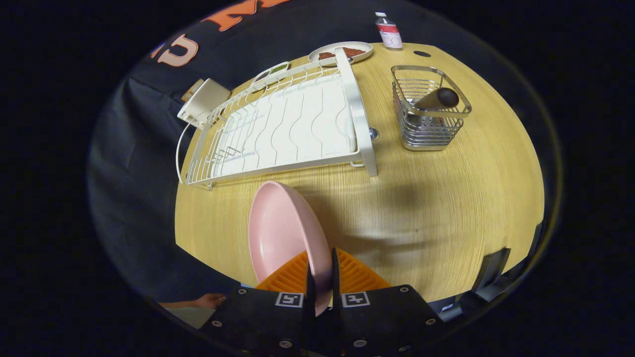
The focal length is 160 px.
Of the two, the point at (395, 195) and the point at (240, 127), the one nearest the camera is the point at (395, 195).
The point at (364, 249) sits 0.198 m from the camera.
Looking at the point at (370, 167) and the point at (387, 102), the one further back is the point at (387, 102).
